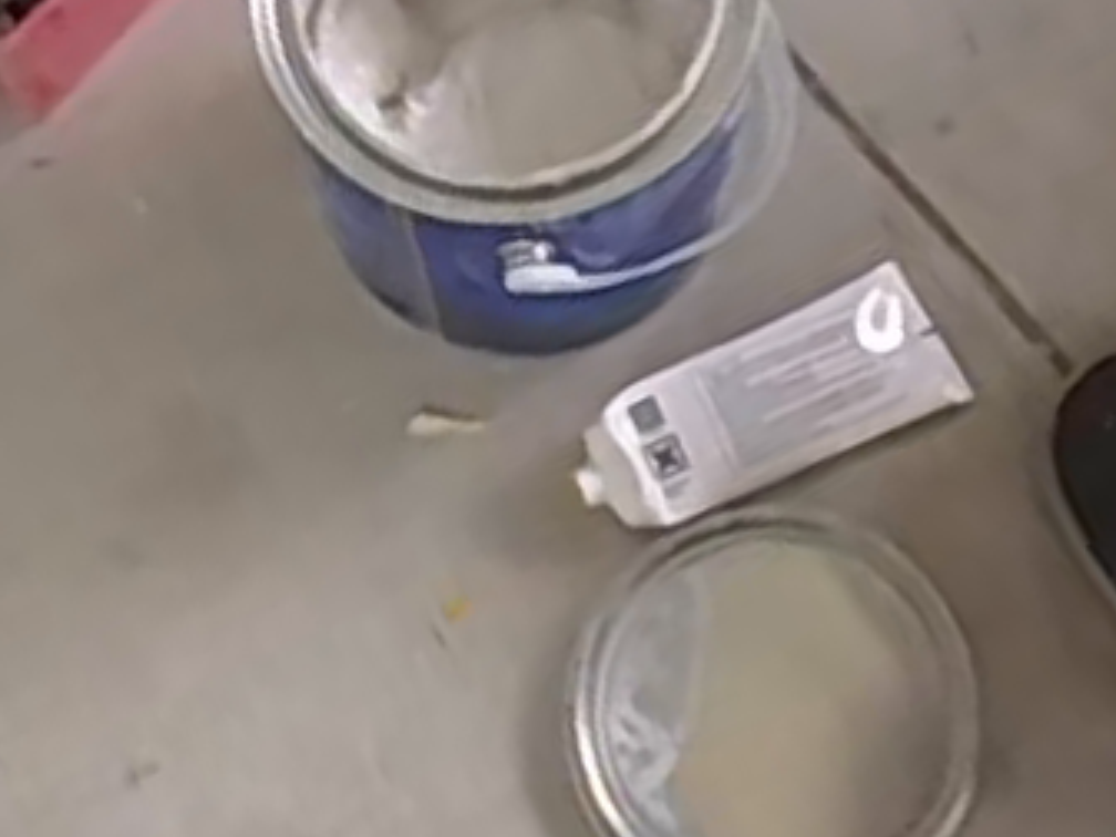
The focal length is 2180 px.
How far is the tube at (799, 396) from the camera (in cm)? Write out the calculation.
Edges: (581, 495), (936, 325)
Physical span ≈ 13.8 cm
Apparent span = √((936 − 581)² + (495 − 325)²) = 394 px
Distance from the camera = focal length × physical span / apparent span = 2180 × 13.8 / 394 = 76.4 cm
